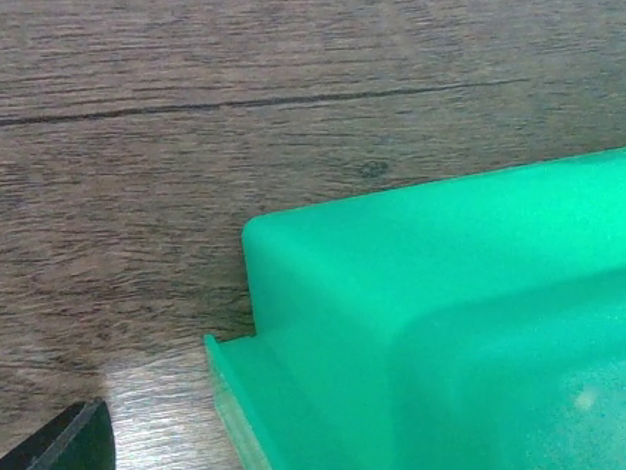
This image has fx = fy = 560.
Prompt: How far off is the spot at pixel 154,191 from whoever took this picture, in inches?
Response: 4 inches

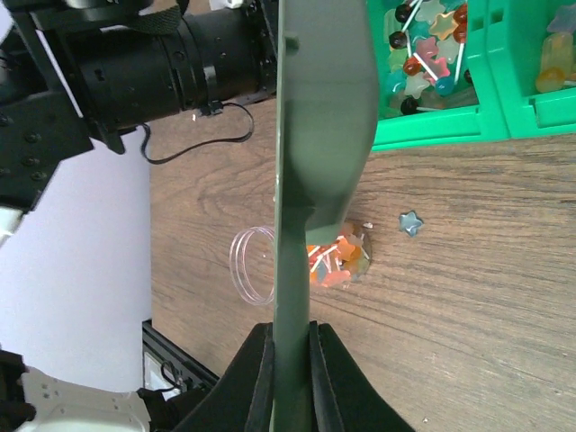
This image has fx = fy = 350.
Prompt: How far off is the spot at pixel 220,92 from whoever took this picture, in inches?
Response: 9 inches

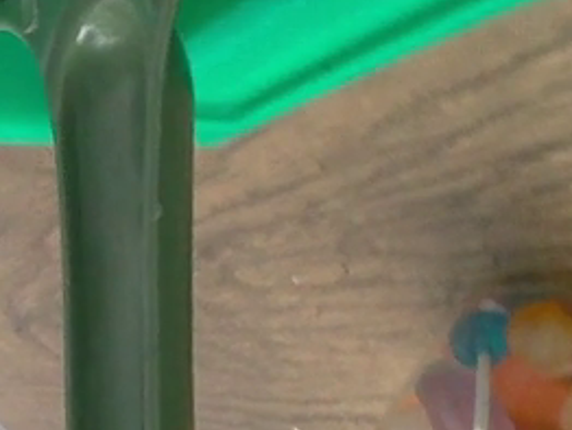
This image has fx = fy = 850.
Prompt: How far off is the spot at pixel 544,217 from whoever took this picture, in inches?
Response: 7 inches

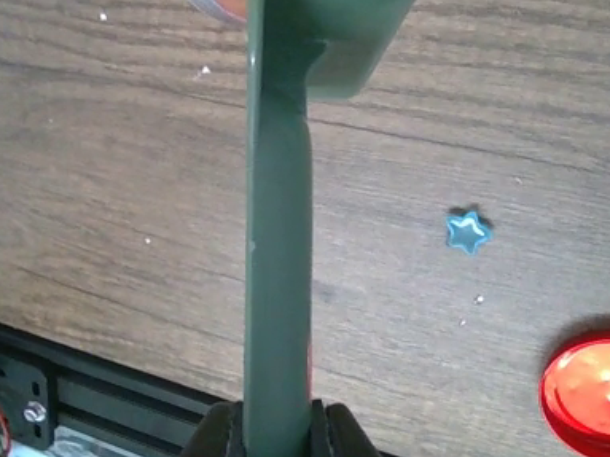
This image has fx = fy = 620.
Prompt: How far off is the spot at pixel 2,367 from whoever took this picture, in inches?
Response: 17 inches

